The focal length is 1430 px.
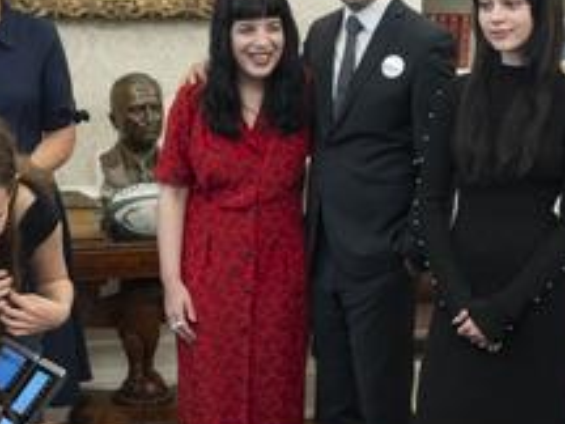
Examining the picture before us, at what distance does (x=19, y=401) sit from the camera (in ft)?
6.87

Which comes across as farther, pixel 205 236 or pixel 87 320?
pixel 87 320

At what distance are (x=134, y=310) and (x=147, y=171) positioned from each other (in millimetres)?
454

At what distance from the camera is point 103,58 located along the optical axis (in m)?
5.05

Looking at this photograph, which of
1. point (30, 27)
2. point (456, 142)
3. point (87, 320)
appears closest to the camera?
point (456, 142)

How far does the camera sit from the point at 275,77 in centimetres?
327

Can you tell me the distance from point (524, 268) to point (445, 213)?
0.21 meters

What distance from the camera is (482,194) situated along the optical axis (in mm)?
2991

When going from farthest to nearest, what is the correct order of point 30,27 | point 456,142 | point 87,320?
point 87,320 > point 30,27 > point 456,142

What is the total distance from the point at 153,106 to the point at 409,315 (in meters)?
1.61

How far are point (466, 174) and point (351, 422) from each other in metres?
0.73

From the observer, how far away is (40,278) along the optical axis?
2632 millimetres

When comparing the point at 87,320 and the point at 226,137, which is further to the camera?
the point at 87,320

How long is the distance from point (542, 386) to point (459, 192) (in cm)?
44

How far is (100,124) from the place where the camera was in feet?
16.6

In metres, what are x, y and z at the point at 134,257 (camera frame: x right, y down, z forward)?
(-0.45, 0.14, 4.33)

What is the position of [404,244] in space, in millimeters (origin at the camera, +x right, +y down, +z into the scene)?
(263, 71, 3147)

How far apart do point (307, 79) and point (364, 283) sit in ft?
1.60

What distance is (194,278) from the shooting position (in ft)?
10.9

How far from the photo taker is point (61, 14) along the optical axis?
16.2 ft

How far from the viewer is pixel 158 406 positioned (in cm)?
474

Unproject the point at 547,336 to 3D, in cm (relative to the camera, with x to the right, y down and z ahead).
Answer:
(54, 26, 300)
